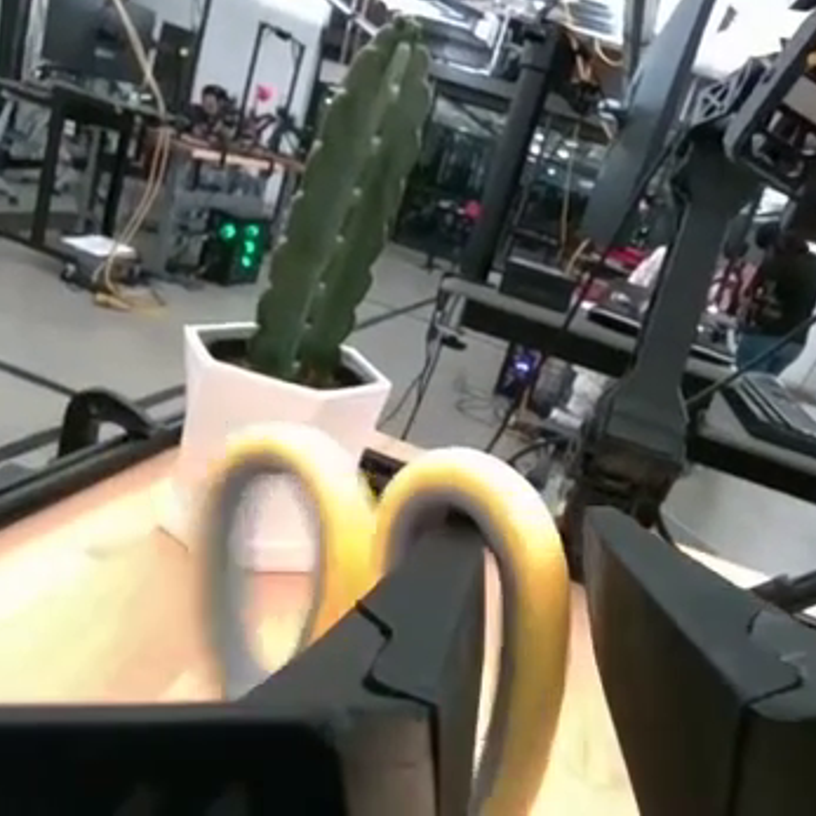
Question: Compute the lateral displacement of the yellow-handled scissors from the center of the fingertips. Give it in millimetres.
Answer: 10 millimeters left.

